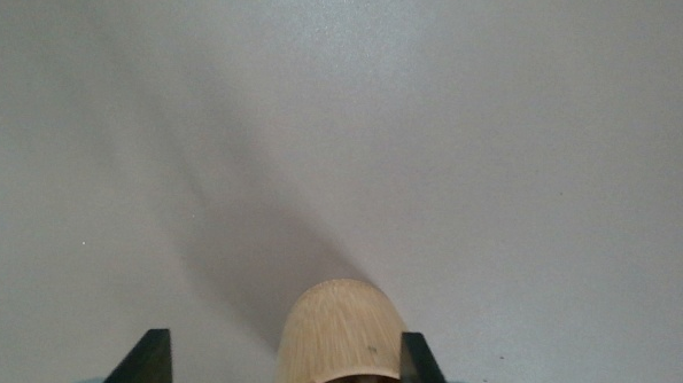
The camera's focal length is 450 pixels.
Is the orange-brown cup near (339, 330) currently to the right of your hand?
1. Yes
2. No
Answer:
1
Would a 2 centimetres forward shift leave the gripper's fingertips beyond the orange-brown cup near (339, 330)?
1. Yes
2. No
Answer:
2
